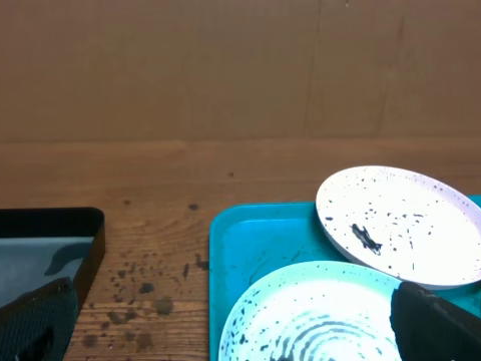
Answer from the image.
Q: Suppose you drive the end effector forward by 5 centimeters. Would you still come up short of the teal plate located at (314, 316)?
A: Yes
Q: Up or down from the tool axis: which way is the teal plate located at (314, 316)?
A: Down
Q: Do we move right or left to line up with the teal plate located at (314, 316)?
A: Right
